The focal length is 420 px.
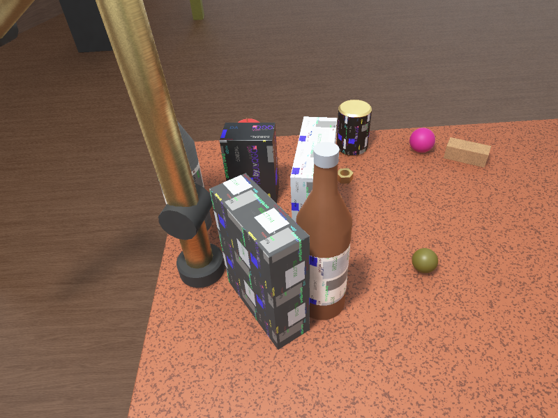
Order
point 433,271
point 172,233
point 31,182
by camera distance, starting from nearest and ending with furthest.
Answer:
point 172,233, point 433,271, point 31,182

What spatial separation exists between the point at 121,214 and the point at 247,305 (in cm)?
138.7

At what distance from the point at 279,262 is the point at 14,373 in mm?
1290

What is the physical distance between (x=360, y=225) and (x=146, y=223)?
1268mm

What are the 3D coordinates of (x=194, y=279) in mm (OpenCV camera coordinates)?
(-141, 118, 706)

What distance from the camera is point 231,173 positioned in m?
0.829

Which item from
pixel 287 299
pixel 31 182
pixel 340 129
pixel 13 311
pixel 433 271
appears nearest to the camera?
pixel 287 299

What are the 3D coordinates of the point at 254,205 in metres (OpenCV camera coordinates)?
(-0.033, -0.004, 0.558)

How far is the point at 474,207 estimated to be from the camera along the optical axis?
0.840 m

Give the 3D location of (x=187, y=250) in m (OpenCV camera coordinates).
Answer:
(-0.149, 0.068, 0.686)

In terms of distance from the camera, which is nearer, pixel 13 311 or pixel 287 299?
pixel 287 299

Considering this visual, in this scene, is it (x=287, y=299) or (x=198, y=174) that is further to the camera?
(x=198, y=174)

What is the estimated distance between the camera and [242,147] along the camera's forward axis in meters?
0.785

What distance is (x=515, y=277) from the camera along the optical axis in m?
0.710

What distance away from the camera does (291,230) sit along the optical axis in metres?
0.520

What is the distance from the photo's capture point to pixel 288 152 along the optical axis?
101.0 centimetres

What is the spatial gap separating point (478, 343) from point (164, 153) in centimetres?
53.0

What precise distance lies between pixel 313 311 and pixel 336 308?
0.036 m

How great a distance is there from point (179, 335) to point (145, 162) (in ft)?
5.496

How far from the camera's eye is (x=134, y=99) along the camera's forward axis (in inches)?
19.97

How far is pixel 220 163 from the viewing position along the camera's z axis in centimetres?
99.2

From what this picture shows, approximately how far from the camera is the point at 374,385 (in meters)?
0.588
